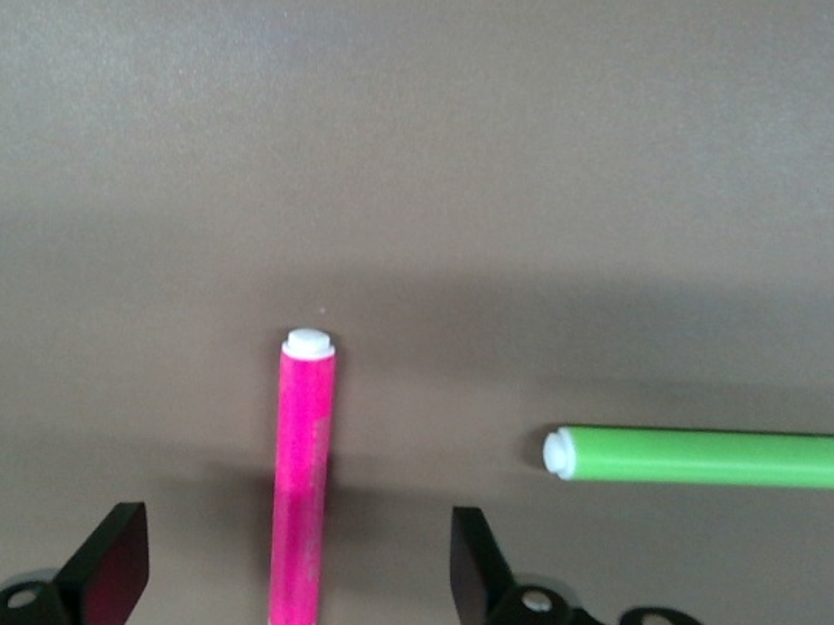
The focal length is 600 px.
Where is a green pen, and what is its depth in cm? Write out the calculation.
Location: (579, 454)
Endpoints: (688, 481), (690, 430)
Apparent size = sqrt((690 - 688)**2 + (481 - 430)**2) = 51 px
Real size ~ 1.5 cm
Depth = focal length * real size / apparent size = 600 * 1.5 / 51 = 17.6 cm
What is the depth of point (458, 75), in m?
0.16
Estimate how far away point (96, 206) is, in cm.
17.3
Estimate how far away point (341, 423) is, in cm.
18.4
